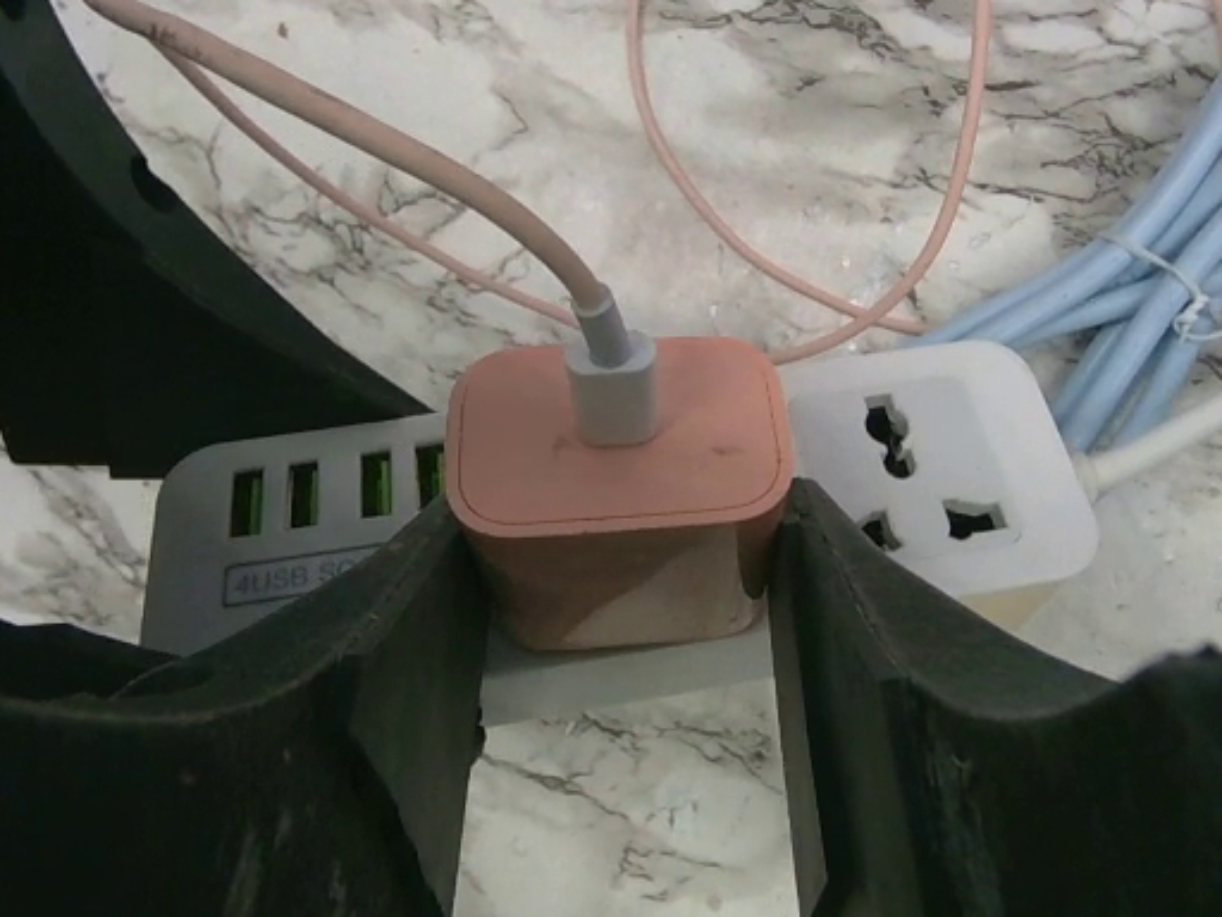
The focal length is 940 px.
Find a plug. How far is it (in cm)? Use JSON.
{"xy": [636, 543], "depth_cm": 11.2}
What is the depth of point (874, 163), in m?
0.251
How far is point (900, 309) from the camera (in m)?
0.247
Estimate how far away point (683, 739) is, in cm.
25.6
